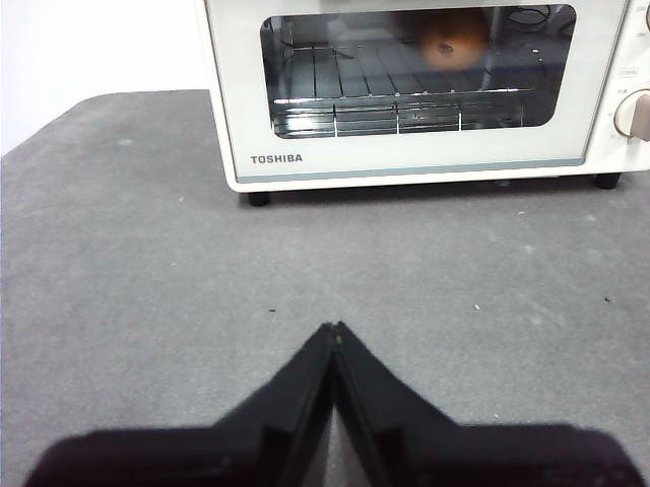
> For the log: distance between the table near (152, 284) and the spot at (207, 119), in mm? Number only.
345
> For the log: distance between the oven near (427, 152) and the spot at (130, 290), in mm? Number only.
250
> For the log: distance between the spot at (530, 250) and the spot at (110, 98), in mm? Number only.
648
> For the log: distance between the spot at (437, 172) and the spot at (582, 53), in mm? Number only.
132
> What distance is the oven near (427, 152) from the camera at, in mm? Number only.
378
